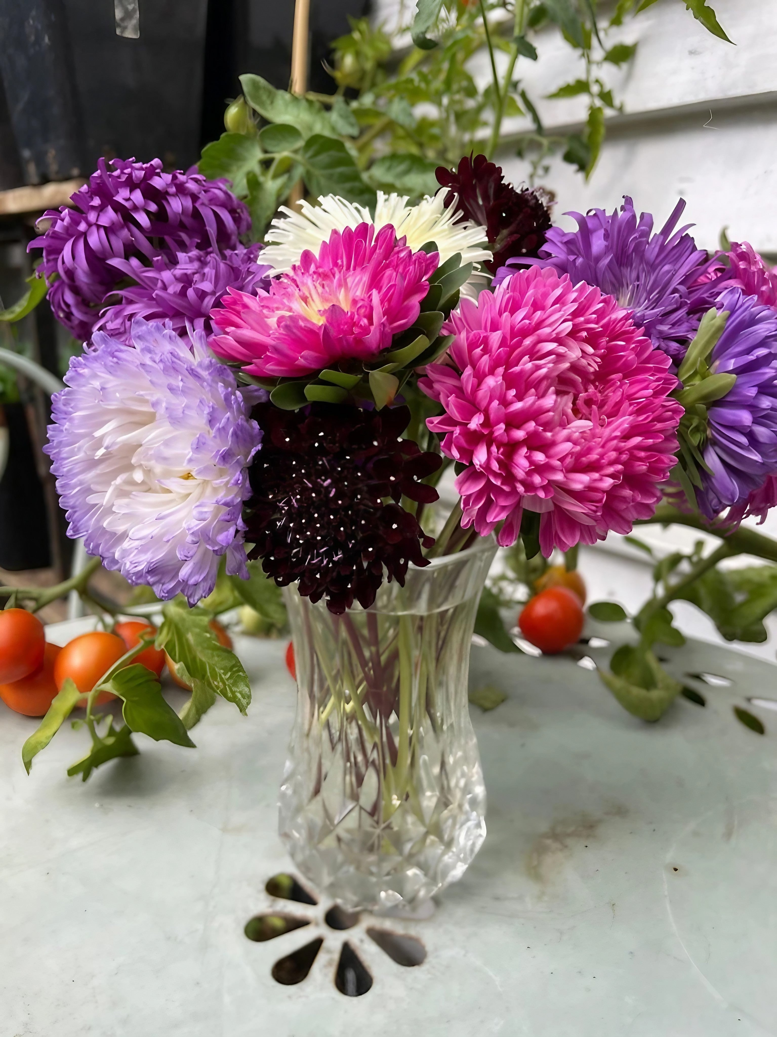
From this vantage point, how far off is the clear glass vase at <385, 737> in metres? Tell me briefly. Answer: The camera sees the clear glass vase at <385, 737> at a depth of 0.426 metres.
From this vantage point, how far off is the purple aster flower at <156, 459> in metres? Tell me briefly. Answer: The camera sees the purple aster flower at <156, 459> at a depth of 0.342 metres.
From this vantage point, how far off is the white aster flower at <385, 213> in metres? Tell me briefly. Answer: The camera sees the white aster flower at <385, 213> at a depth of 0.382 metres.
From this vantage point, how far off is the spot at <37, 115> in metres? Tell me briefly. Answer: The camera sees the spot at <37, 115> at a depth of 0.749 metres.
